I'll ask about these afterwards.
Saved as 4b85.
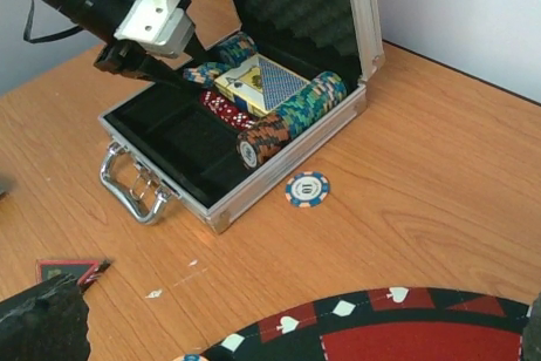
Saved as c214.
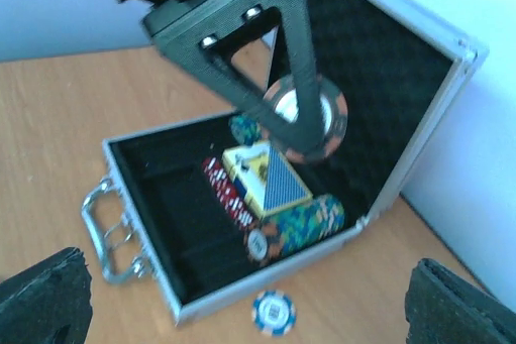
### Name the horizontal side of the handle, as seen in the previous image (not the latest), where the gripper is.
right

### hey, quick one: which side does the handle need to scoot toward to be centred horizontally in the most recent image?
right

